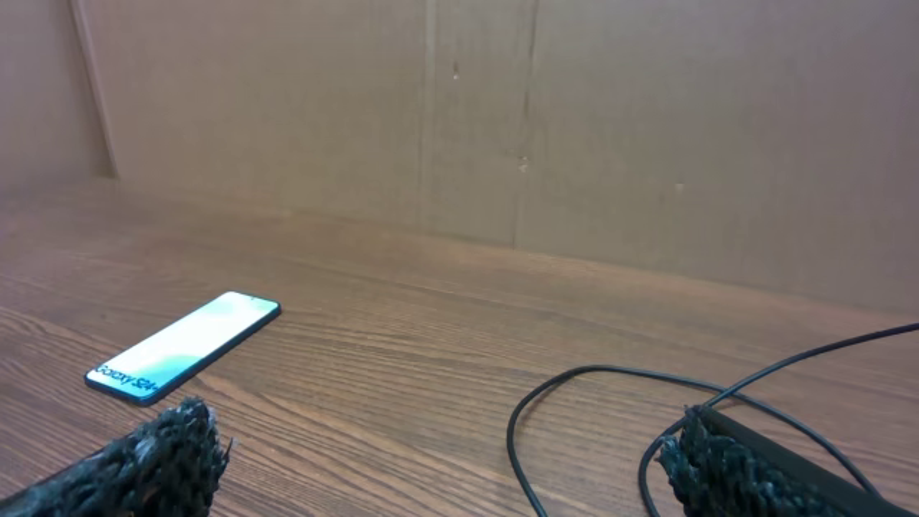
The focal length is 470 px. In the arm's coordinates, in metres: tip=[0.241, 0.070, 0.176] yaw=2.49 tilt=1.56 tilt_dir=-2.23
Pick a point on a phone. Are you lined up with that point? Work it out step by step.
Phone: at (148, 371)
Going straight down, the gripper lands: below the image
Error right in the image ≈ -0.256 m
Error up in the image ≈ 0.242 m
Image right, in the arm's axes = (cos(yaw), sin(yaw)) = (cos(2.49), sin(2.49)) = (-0.795, 0.606)
Image up, in the arm's axes = (-sin(yaw), cos(yaw)) = (-0.606, -0.795)
Move = error right · image right + error up · image up = -0.256 · (-0.795, 0.606) + 0.242 · (-0.606, -0.795) = (0.057, -0.348) m
Target = tip + move = (0.241, 0.070) + (0.057, -0.348) = (0.298, -0.278) m
Distance to move = √(0.057² + (-0.348)²) = 0.353 m
Lined up (within 0.02 m)? 0.353 ≥ 0.02, so no
